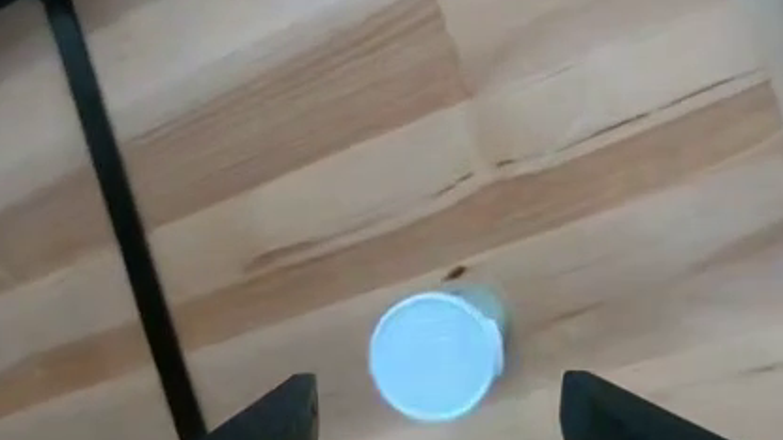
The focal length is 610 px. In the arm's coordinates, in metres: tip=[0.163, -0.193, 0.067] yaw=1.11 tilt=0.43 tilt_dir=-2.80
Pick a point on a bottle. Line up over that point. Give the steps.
Bottle: at (435, 354)
Where the gripper would land: (474, 374)
Error right in the picture ≈ -0.008 m
Error up in the picture ≈ 0.004 m
Picture right, in the arm's axes = (cos(yaw), sin(yaw)) = (cos(1.11), sin(1.11)) = (0.445, 0.896)
Picture up, in the arm's axes = (-sin(yaw), cos(yaw)) = (-0.896, 0.445)
Move = error right × picture right + error up × picture up = -0.008 × (0.445, 0.896) + 0.004 × (-0.896, 0.445) = (-0.007, -0.005) m
Goal = tip + move = (0.163, -0.193) + (-0.007, -0.005) = (0.156, -0.198) m
Length of the move = √((-0.007)² + (-0.005)²) = 0.009 m
Lined up already (within 0.02 m)? 0.009 < 0.02, so yes
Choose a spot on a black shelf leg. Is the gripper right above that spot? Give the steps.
Black shelf leg: at (127, 237)
Where the gripper would land: (474, 374)
Error right in the picture ≈ -0.138 m
Error up in the picture ≈ 0.031 m
Picture right, in the arm's axes = (cos(yaw), sin(yaw)) = (cos(1.11), sin(1.11)) = (0.445, 0.896)
Picture up, in the arm's axes = (-sin(yaw), cos(yaw)) = (-0.896, 0.445)
Move = error right × picture right + error up × picture up = -0.138 × (0.445, 0.896) + 0.031 × (-0.896, 0.445) = (-0.089, -0.110) m
Goal = tip + move = (0.163, -0.193) + (-0.089, -0.110) = (0.074, -0.303) m
Length of the move = √((-0.089)² + (-0.110)²) = 0.141 m
Lined up (within 0.02 m)? 0.141 ≥ 0.02, so no
